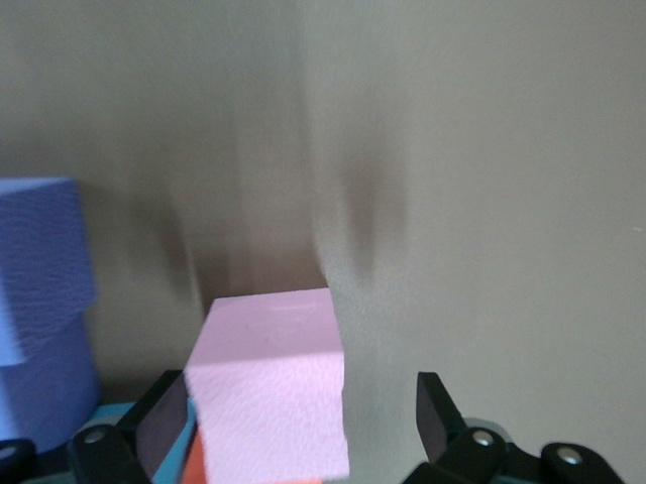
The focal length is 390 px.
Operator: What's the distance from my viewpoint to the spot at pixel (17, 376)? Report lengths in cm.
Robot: ~14.7cm
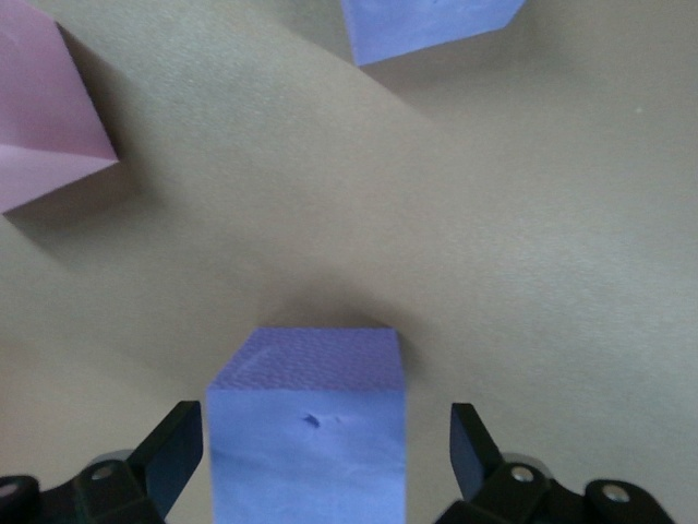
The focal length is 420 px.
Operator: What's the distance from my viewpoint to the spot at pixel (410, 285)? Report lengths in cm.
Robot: ~17.9cm
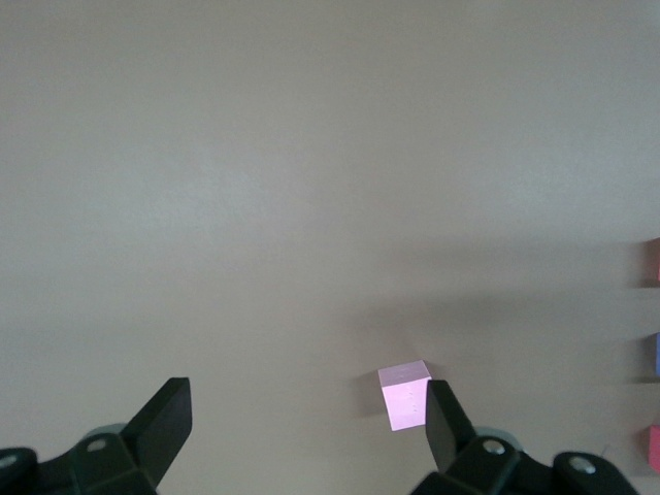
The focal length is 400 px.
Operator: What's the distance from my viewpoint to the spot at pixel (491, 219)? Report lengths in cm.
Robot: ~54.2cm
